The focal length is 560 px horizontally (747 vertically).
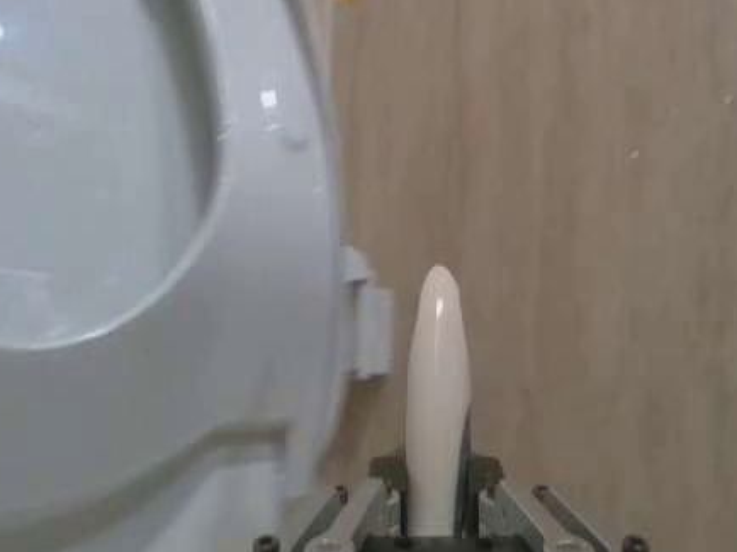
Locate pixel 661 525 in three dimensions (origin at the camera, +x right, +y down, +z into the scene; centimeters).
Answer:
(26.0, 16.7, 46.5)

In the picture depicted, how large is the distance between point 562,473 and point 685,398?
5.15 inches

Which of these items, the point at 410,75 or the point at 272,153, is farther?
the point at 410,75

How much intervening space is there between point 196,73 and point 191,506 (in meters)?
0.212

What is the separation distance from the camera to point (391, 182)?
0.747m

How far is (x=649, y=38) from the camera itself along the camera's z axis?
528 mm

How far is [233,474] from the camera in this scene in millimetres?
370

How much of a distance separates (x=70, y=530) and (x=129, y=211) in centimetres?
14.1

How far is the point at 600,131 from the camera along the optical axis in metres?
0.552

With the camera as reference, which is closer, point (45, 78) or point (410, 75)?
point (45, 78)

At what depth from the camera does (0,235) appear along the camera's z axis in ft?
0.984

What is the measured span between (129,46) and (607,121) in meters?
0.434

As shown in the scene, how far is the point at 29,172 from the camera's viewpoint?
31.8 centimetres

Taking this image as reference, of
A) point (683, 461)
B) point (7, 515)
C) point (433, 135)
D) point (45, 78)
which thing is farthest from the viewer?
point (433, 135)

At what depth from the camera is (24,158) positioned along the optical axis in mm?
319

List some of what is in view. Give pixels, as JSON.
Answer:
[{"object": "toilet brush", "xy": [437, 379]}]

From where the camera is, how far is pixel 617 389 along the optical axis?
50.7 cm

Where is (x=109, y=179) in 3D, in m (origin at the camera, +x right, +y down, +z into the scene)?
(-0.156, -0.043, 0.346)
